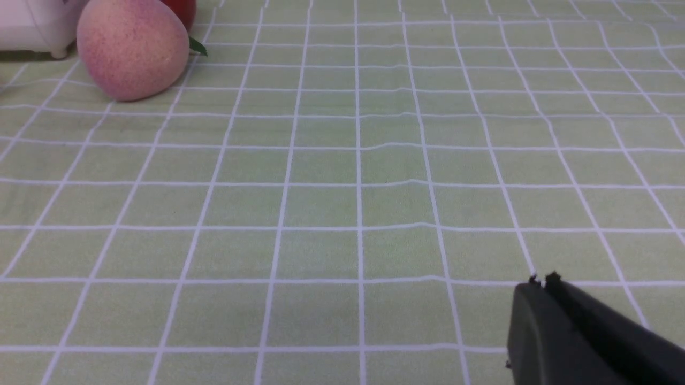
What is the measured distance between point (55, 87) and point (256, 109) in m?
0.169

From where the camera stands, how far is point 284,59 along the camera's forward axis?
435 millimetres

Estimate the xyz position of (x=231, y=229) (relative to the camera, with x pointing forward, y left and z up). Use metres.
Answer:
(0.290, 0.072, -0.017)

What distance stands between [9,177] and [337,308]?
0.241 metres

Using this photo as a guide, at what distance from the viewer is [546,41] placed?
1.506ft

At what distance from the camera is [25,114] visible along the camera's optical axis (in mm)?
371

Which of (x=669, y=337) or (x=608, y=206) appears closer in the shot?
(x=669, y=337)

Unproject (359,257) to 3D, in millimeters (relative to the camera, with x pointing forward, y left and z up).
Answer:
(276, -4, -32)

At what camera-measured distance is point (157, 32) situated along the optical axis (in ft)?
1.176

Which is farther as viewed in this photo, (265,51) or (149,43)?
(265,51)

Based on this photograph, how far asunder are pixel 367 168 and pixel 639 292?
0.174 meters

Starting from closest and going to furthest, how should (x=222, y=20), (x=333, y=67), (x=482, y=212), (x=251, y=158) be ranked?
(x=482, y=212) → (x=251, y=158) → (x=333, y=67) → (x=222, y=20)

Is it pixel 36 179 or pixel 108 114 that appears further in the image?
pixel 108 114

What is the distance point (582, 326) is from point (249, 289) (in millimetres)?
198

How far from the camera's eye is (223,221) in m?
0.295

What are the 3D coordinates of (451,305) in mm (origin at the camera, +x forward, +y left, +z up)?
(253, -51, -54)

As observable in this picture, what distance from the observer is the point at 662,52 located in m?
0.445

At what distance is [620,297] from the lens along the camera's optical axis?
0.844 feet

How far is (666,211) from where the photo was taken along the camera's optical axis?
0.302m

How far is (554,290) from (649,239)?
224 mm

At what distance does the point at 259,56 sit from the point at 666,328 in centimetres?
36.5

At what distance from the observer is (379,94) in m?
0.395

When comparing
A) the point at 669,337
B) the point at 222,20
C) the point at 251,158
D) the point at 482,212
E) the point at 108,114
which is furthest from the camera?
the point at 222,20
